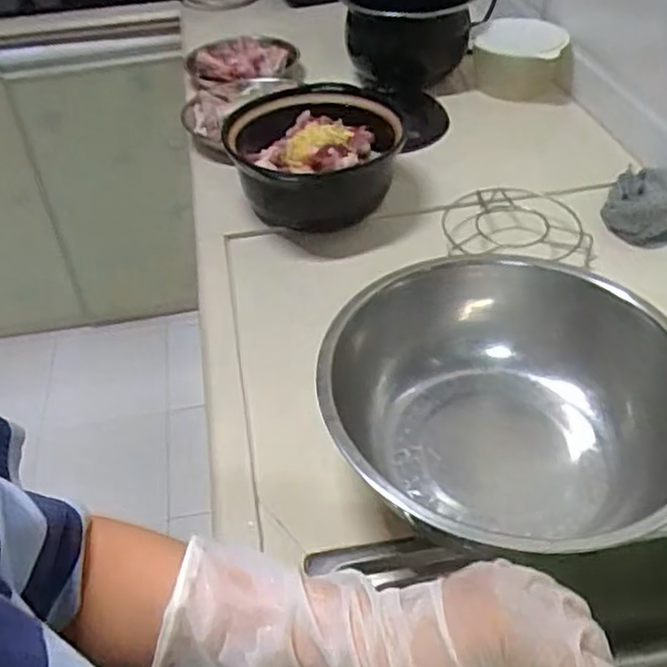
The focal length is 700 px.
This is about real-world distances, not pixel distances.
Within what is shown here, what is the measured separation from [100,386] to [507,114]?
125.4 cm

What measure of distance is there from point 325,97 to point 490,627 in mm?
700

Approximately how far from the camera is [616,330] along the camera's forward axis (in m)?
0.560

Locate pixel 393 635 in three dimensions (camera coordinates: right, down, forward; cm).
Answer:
(2.8, 14.0, 33.3)

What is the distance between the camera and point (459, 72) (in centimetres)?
103.1

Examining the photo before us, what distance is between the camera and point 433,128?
988 millimetres

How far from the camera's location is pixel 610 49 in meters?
1.076

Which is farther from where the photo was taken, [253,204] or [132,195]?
[132,195]

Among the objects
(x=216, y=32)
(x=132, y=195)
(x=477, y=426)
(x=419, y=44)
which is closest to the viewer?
(x=477, y=426)

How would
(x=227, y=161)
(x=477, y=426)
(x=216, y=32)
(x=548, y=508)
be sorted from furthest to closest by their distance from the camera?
1. (x=216, y=32)
2. (x=227, y=161)
3. (x=477, y=426)
4. (x=548, y=508)

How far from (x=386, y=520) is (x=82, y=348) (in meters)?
1.466

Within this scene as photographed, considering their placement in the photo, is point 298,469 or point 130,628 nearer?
point 130,628

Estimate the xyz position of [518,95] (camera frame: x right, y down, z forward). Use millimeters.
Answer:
(275, -355, 1035)

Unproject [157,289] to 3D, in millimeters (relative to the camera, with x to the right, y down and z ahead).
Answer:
(-475, -118, 1867)

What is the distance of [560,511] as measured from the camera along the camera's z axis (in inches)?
21.12

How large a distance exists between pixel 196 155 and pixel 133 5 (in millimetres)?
691

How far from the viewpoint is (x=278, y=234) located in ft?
2.666

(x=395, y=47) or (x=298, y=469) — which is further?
(x=395, y=47)

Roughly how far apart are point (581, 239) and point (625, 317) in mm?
211

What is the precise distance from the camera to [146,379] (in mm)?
1820

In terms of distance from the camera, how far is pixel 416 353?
2.040 feet

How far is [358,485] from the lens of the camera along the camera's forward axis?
553 millimetres

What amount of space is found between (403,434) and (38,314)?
1.464m
